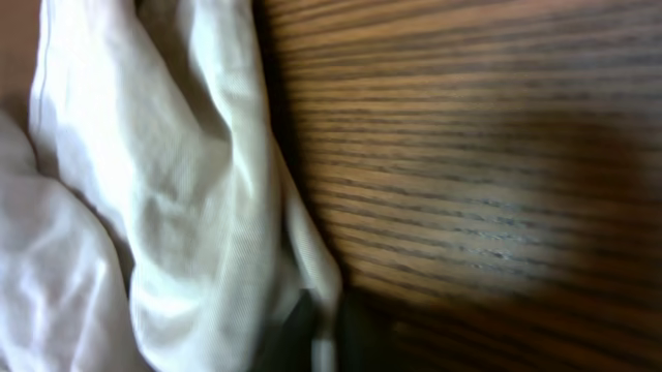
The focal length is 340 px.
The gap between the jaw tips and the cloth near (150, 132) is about 88 mm.
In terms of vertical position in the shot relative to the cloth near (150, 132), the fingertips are further down.
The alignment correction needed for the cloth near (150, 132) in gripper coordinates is 65 mm left and 38 mm up.
